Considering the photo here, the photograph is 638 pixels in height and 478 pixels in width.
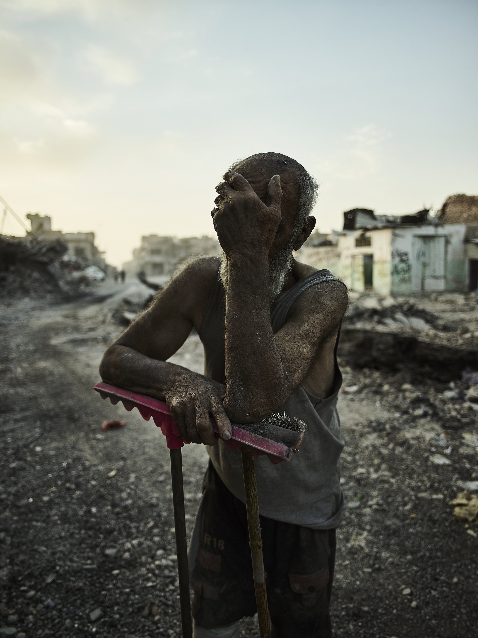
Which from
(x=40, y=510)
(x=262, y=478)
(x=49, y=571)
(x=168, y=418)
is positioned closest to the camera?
(x=168, y=418)

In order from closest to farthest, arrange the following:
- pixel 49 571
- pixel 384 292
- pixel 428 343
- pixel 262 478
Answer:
pixel 262 478, pixel 49 571, pixel 428 343, pixel 384 292

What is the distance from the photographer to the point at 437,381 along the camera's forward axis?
16.8 feet

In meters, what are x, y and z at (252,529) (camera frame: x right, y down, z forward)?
(0.04, 0.64, 1.12)

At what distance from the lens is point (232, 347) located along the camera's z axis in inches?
39.4

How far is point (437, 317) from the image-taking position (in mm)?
10469

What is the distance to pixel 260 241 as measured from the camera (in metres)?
1.01

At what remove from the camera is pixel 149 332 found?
1.49m

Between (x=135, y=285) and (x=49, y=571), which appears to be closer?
(x=49, y=571)

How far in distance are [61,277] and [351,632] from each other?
71.8ft

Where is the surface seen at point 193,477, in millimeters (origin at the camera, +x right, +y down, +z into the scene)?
(-408, 1431, 3299)

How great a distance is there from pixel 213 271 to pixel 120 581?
6.71 feet

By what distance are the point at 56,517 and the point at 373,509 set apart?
7.94 ft

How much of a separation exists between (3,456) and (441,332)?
9.19 metres

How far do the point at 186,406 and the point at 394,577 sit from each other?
2116 mm

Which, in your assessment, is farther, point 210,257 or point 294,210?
point 210,257

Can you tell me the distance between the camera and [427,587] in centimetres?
219

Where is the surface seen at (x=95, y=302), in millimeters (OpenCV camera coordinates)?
(-6075, -694, 15469)

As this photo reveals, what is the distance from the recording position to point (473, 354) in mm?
4930

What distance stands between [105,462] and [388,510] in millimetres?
2538

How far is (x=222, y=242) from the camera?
1.04 meters

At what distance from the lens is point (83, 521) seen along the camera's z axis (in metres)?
2.72

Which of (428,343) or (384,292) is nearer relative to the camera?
(428,343)
